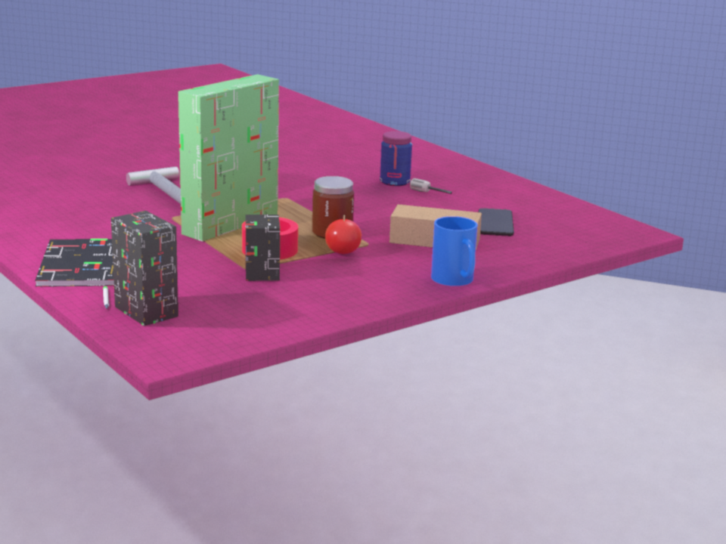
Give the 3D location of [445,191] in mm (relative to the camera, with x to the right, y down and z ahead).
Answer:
(175, -172, 2572)

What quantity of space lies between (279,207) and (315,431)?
3.573 ft

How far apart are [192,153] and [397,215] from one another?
15.78 inches

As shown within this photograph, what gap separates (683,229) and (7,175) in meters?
2.655

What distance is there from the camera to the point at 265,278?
2.100m

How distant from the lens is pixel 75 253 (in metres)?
2.167

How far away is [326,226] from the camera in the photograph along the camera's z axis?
2291 mm

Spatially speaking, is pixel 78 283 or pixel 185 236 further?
pixel 185 236

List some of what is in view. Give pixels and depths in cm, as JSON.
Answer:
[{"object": "screwdriver", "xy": [425, 186], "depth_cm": 258.8}, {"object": "phone", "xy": [496, 222], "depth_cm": 241.3}]

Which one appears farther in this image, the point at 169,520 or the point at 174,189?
the point at 169,520

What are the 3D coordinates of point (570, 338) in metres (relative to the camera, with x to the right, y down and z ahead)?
(0.694, 0.221, 4.036)

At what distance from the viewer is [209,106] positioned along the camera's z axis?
2.192m

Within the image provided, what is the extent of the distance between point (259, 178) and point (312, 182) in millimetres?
307

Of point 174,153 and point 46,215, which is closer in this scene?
point 46,215

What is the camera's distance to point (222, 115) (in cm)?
222.5

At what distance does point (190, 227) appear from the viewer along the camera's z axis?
7.483 feet

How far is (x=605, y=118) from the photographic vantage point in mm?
4367

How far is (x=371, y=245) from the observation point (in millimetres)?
2288
